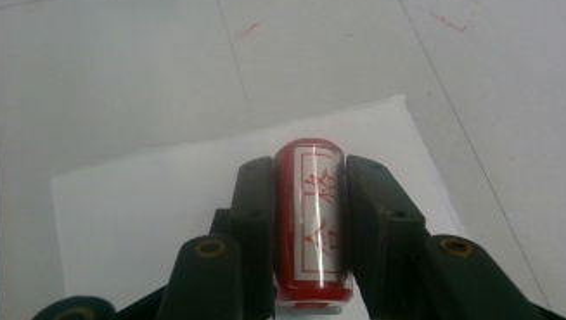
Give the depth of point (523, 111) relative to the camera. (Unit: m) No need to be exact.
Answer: 0.18 metres
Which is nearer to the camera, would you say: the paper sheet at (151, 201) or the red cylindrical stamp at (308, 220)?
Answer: the red cylindrical stamp
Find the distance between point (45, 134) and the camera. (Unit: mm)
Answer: 155 millimetres
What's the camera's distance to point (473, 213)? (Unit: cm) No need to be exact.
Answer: 16 centimetres
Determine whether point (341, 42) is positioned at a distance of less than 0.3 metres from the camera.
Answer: yep
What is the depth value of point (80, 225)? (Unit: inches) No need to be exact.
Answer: 6 inches
